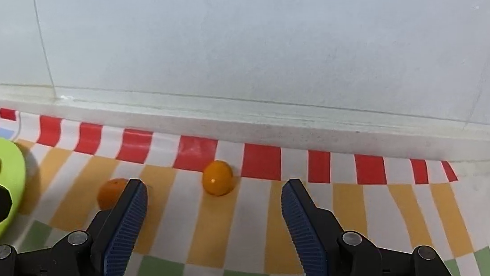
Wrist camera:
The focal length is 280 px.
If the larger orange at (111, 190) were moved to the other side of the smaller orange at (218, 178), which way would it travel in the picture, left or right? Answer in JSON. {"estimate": "right"}
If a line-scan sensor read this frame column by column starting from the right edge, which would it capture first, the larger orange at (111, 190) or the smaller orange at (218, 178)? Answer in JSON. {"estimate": "the smaller orange"}
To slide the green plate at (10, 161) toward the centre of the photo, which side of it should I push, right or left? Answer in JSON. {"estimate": "left"}
